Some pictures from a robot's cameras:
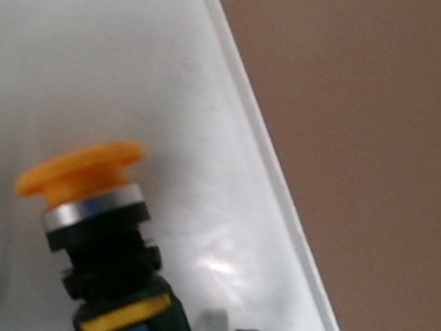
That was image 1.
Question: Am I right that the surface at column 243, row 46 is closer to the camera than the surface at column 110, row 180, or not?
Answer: no

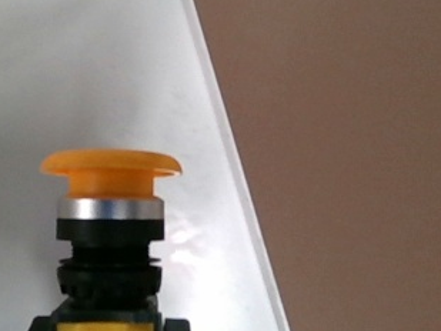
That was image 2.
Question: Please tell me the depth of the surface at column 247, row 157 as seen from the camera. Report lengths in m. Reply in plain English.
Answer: Approximately 0.441m.

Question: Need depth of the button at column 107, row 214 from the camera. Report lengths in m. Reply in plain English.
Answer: I'd estimate 0.133m.

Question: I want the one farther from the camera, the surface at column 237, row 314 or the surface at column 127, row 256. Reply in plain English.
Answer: The surface at column 237, row 314 is more distant.

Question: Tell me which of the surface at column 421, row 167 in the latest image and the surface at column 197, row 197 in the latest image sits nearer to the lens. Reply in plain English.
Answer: Looks like the surface at column 197, row 197 in the latest image.

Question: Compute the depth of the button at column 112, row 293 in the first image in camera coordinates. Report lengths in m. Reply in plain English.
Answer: 0.141m, roughly.

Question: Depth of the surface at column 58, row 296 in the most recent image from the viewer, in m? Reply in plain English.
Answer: 0.204m from the camera.

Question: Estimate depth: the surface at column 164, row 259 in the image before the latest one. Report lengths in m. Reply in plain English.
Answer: Roughly 0.174m.

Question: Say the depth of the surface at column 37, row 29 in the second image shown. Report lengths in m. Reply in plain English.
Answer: Roughly 0.210m.

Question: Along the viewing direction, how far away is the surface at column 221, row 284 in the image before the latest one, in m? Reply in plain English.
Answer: The surface at column 221, row 284 in the image before the latest one sits about 0.175m away.

